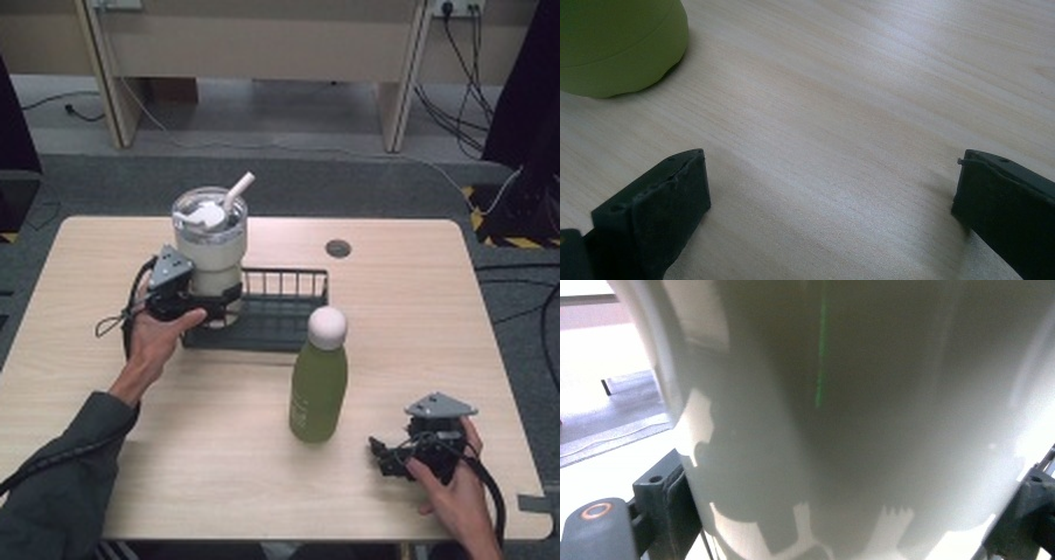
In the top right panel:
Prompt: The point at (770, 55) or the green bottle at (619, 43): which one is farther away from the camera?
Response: The more distant is the point at (770, 55).

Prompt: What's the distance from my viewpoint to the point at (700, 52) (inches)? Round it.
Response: It's 5 inches away.

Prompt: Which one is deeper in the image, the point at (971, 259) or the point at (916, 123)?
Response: The more distant is the point at (916, 123).

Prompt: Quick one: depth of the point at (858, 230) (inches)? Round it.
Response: I'd estimate 4 inches.

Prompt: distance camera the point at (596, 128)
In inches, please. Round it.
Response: Close to 4 inches.

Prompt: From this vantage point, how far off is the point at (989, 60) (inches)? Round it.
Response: The camera is 5 inches from the point at (989, 60).

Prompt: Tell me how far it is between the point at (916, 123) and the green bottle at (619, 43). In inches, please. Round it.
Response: Around 5 inches, point to point.

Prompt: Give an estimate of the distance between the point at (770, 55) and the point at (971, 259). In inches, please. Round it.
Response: ~5 inches

